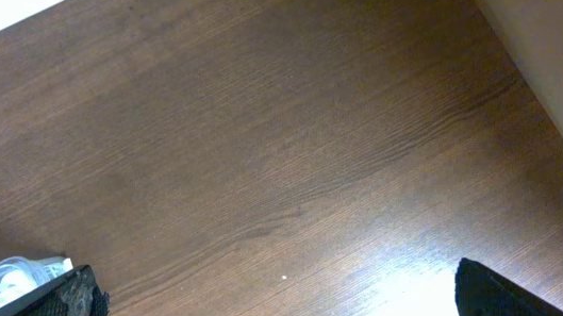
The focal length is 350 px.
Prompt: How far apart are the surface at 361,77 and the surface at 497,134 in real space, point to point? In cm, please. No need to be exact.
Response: 21

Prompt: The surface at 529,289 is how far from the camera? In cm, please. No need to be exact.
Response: 47

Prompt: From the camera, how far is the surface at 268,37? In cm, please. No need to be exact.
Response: 49

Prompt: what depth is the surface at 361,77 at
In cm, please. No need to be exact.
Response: 49

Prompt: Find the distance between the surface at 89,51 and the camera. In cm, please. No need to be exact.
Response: 46

